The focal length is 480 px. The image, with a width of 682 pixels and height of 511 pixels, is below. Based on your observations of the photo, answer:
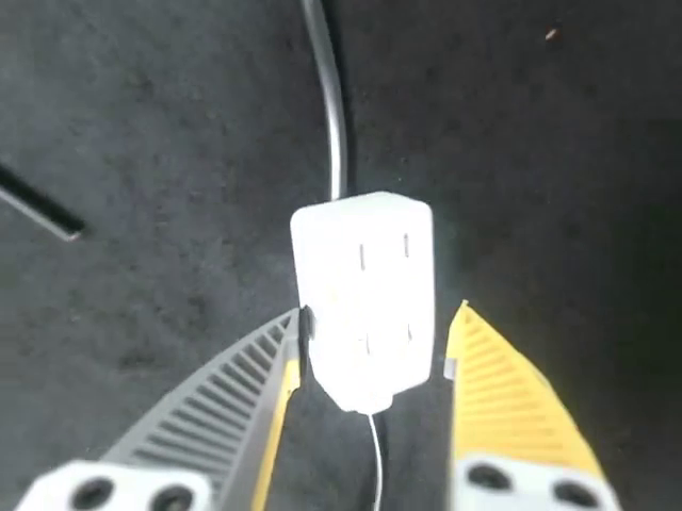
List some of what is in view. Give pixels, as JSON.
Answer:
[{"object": "white outlet socket", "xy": [361, 303]}]

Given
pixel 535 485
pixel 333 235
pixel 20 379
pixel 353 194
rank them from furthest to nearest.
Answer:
pixel 20 379
pixel 353 194
pixel 333 235
pixel 535 485

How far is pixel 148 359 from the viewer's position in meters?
0.149

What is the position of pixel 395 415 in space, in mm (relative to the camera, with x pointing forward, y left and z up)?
(152, -21, -52)

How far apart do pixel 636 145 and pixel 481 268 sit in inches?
1.91

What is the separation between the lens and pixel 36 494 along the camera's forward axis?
2.69 inches

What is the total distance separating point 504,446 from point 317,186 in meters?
0.075

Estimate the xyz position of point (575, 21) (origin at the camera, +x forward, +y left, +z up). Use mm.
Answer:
(112, -57, 52)

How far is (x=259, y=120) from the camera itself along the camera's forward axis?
0.404 ft

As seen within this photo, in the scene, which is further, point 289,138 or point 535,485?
point 289,138

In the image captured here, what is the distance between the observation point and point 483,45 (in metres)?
0.115

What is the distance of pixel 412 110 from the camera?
0.395ft

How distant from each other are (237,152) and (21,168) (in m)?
0.059

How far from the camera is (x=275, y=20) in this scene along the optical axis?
4.53 inches

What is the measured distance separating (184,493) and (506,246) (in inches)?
3.89

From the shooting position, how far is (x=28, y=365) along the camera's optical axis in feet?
0.500

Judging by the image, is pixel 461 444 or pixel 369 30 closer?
pixel 461 444

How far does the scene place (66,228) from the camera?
5.33 inches
